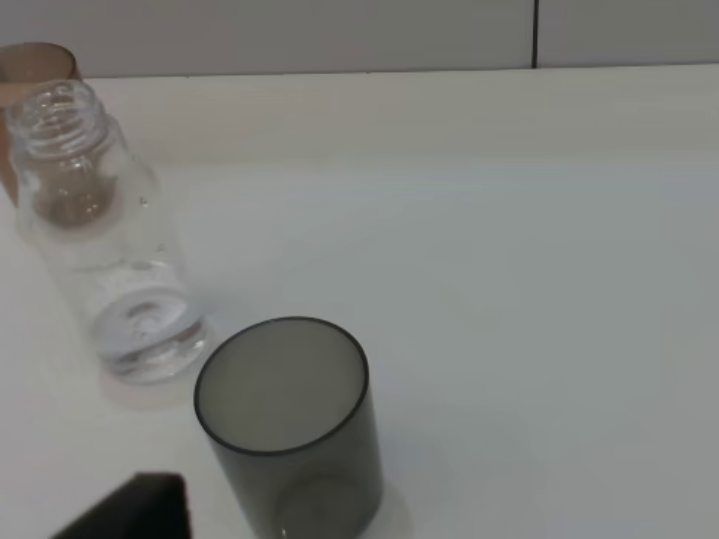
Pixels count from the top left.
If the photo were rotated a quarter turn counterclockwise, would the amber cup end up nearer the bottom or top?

Bottom

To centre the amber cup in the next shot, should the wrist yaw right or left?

Left

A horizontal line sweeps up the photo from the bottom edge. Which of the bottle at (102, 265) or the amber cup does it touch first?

The bottle

